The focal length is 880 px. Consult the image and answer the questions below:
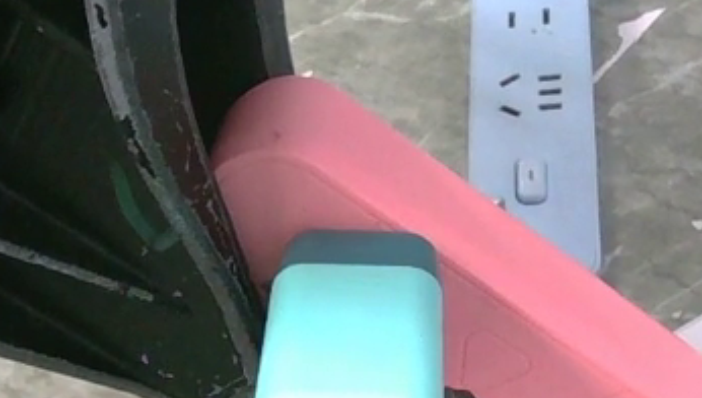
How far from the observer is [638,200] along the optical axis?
1.034ft

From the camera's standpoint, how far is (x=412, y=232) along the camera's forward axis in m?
0.147

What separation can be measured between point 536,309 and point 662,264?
16.0 cm

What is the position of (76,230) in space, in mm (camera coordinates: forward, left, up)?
(149, 45, -6)

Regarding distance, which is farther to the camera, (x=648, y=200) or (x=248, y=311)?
(x=648, y=200)

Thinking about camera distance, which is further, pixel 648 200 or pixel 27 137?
pixel 648 200

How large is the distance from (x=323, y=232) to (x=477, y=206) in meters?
0.035

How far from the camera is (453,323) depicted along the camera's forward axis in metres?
0.159

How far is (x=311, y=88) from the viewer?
0.160m

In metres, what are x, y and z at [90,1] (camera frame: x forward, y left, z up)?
(0.114, 0.032, 0.024)

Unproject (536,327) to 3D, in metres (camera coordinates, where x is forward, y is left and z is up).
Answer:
(0.157, -0.034, -0.024)

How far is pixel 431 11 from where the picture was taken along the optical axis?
0.386 meters

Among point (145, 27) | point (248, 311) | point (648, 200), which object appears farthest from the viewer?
point (648, 200)

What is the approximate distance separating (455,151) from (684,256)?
0.315ft

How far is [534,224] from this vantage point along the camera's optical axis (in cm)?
28.9

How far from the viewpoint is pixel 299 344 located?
12.1 cm

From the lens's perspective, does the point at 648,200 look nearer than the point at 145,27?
No

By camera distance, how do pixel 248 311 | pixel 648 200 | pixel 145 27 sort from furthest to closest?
pixel 648 200 → pixel 248 311 → pixel 145 27

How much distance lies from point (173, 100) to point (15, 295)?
0.052 meters

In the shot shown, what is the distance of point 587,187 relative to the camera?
29.2 cm

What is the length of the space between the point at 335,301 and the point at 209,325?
35 millimetres

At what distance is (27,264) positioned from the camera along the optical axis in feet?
0.500

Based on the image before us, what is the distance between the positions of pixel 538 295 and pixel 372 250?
0.125 feet
